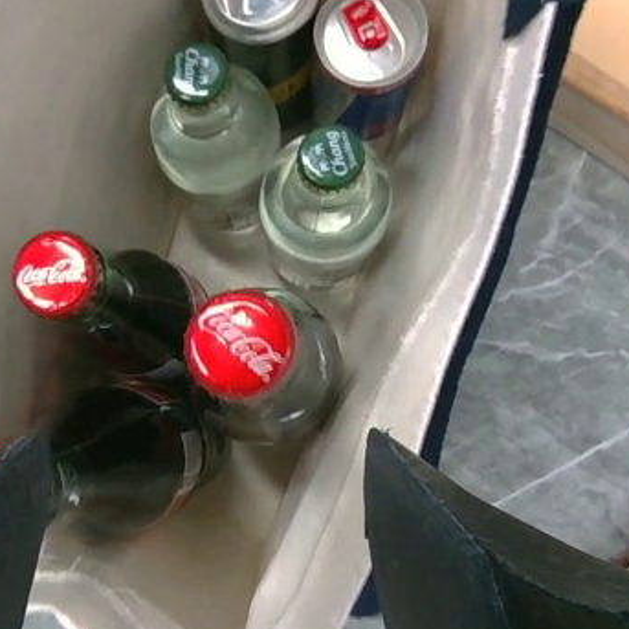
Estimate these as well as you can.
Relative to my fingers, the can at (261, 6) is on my right.
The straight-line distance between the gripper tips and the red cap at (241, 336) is 0.034 m.
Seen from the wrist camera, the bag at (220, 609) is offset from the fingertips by 0.002 m right.
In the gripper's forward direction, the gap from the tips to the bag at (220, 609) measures 0.023 m.
